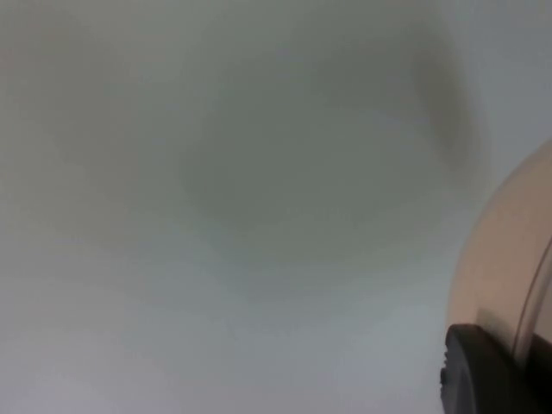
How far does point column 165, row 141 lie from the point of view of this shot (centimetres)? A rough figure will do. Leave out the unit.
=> 27
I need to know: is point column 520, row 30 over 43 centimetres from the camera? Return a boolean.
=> false
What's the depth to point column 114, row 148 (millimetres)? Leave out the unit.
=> 264
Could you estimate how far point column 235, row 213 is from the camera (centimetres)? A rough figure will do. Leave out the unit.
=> 27
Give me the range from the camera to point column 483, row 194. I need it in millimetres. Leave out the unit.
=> 286
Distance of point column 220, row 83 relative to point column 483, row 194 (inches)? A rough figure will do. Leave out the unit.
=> 6
